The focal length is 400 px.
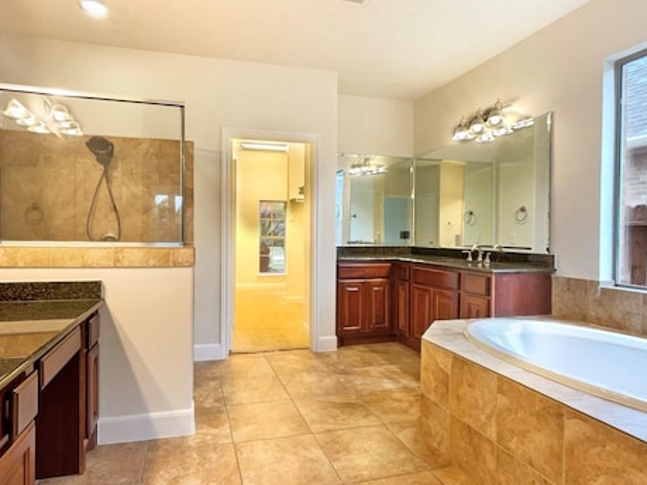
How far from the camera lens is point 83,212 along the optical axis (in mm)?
2661

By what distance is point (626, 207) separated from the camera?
2.89 metres

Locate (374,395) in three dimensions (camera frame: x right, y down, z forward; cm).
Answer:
(35, 109, 280)

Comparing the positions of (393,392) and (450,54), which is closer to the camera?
(393,392)

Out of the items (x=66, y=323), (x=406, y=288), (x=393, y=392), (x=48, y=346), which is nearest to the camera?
(x=48, y=346)

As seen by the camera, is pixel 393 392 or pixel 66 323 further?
pixel 393 392

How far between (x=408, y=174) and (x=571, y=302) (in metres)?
2.36

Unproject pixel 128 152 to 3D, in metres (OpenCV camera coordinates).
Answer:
(-1.45, -0.66, 2.86)

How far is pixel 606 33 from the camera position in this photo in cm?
290

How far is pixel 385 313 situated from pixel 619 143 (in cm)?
229

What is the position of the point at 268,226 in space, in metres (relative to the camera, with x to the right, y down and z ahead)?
(-1.17, -0.31, 8.17)

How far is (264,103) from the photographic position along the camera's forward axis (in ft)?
12.1

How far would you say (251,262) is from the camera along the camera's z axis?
26.2ft

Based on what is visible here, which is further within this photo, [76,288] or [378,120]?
[378,120]

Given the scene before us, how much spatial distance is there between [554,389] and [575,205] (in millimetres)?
1912

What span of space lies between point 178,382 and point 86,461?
1.86 ft

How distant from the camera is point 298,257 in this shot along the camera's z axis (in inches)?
261

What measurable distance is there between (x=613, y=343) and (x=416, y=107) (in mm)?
3310

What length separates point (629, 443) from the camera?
1.28 metres

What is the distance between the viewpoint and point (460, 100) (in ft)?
13.9

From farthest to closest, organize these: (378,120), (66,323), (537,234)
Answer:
(378,120) > (537,234) > (66,323)

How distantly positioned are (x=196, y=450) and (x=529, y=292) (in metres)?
2.61

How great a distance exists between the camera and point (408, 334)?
13.1ft
